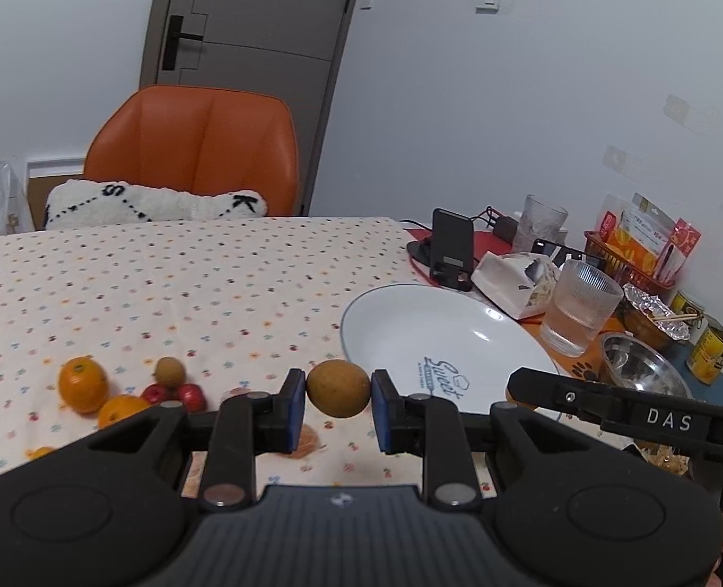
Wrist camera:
**What is the distance between the camera and the white plate at pixel (x=451, y=324)? Say it as you would aloud.**
forty centimetres

**What is the distance between the camera and the spot at pixel (x=632, y=318)? Say it as you would aloud.**
fifty-three centimetres

**What is the distance between the camera and the brown fruit at pixel (x=338, y=388)? Say it as you would aloud.**
fourteen centimetres

**What is the distance between the camera and the spot at pixel (x=247, y=289)? Say it as you would aloud.**
forty centimetres

**What is the distance between the camera and the table at pixel (x=132, y=276)? Say it as you would aloud.**
thirty-six centimetres

**What is the distance between the camera and the spot at pixel (x=340, y=127)? Say it as you would aloud.**
one hundred sixty-seven centimetres

**farther from camera: the spot at pixel (x=304, y=176) than the spot at pixel (x=465, y=87)?**
yes

**Find the depth of the spot at pixel (x=124, y=175). Say it as you would aloud.**
seventy centimetres

